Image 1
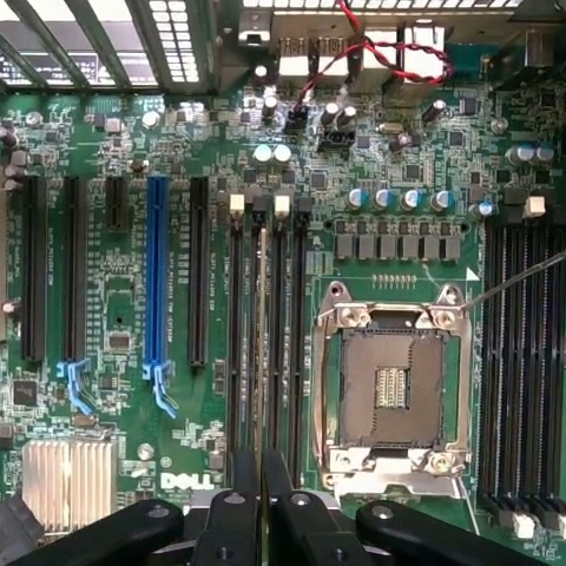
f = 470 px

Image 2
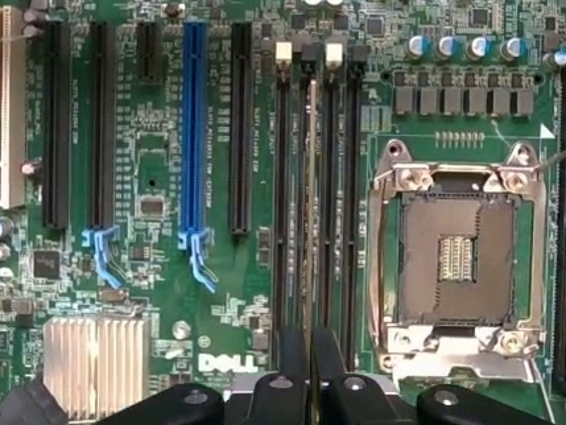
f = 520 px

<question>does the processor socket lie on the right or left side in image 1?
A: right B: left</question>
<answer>A</answer>
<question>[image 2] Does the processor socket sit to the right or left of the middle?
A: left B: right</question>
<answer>B</answer>
